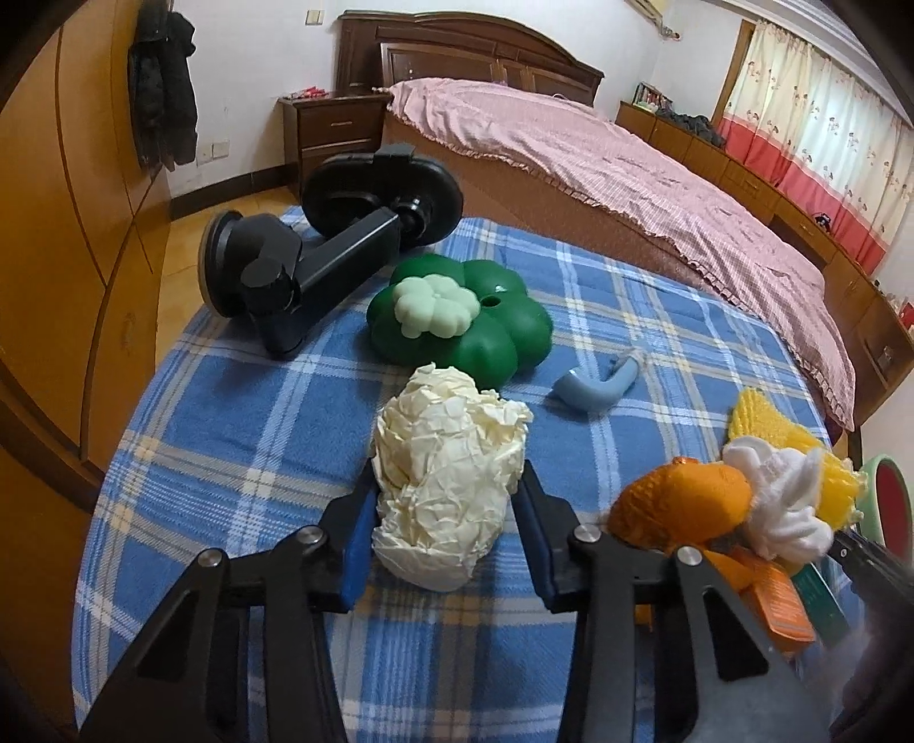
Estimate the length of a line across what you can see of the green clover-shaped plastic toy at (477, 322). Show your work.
True span ≈ 8.9 cm
Edges: (379, 292), (551, 345)
Span in the image = √((551 - 379)² + (345 - 292)²) = 180 px
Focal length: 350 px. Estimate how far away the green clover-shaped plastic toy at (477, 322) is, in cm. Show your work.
Distance from the camera = focal length × true span / span in the image = 350 × 8.9 / 180 = 17.3 cm
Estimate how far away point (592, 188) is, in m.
0.747
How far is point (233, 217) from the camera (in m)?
0.147
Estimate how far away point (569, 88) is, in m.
1.818
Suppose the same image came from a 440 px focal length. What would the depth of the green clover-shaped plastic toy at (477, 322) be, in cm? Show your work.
Distance from the camera = focal length × true span / span in the image = 440 × 8.9 / 180 = 21.8 cm
